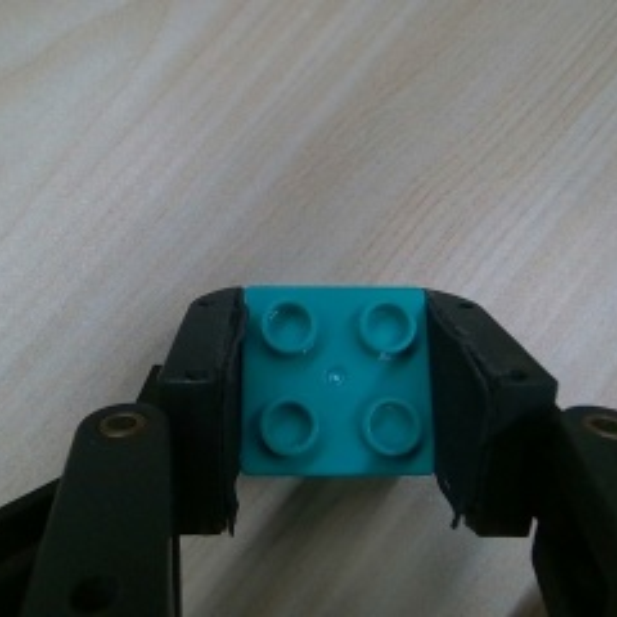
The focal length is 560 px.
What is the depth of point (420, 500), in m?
0.11
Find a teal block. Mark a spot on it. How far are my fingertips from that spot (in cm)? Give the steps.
Where the fingertips would meet: pixel (330, 346), depth ≈ 11.4 cm
Teal block: pixel (338, 420), depth ≈ 8.5 cm
Forward = object depth - fingertip depth = 8.5 - 11.4 = -2.9 cm
Right of the fingertips ≈ -0.1 cm
Down from the fingertips ≈ 0.9 cm
Straight-line distance = √(forward² + right² + down²) = √((-2.9)² + (-0.1)² + 0.9²) = 3.0 cm
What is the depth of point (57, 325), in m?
0.11
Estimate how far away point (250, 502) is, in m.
0.11
